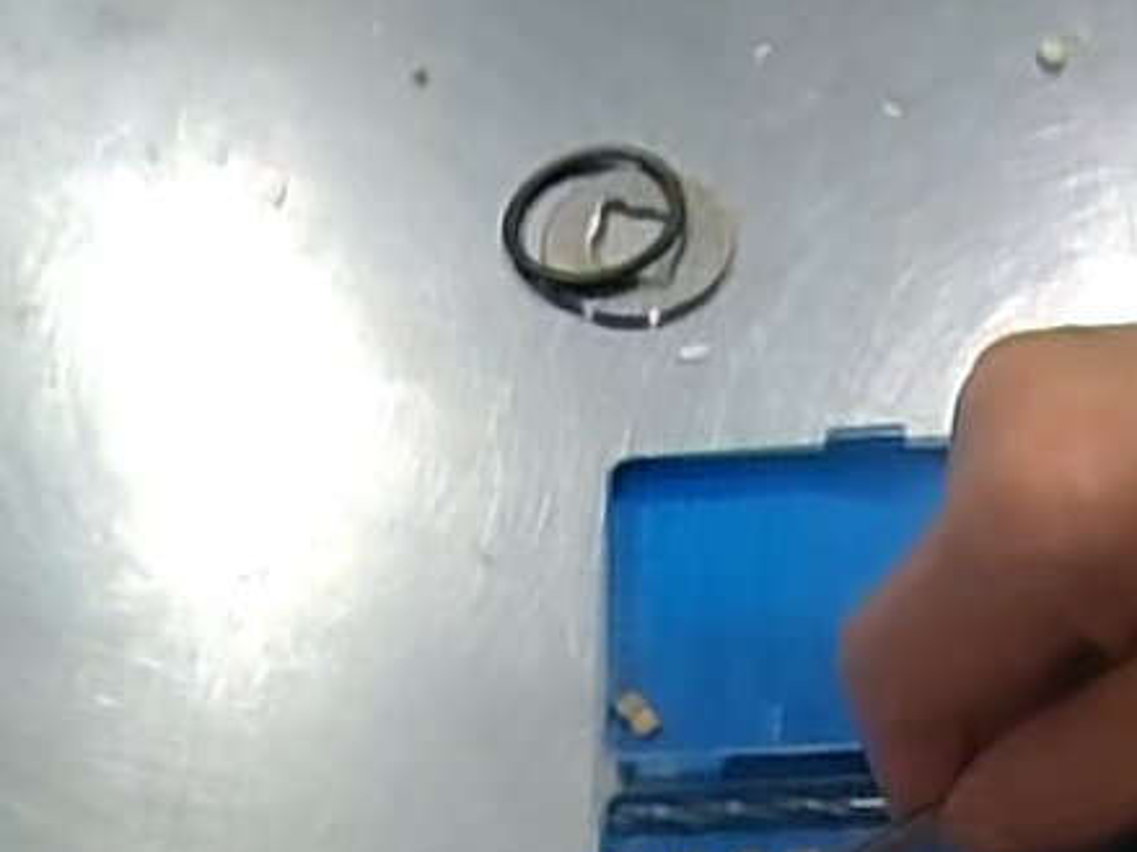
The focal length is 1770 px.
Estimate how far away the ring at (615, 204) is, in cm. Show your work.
Opposite edges: (499, 226), (689, 226)
Actual size ≈ 4.2 cm
Size in the image = 689 - 499 = 190 px
Distance from the camera = focal length * actual size / size in the image = 1770 * 4.2 / 190 = 39.1 cm
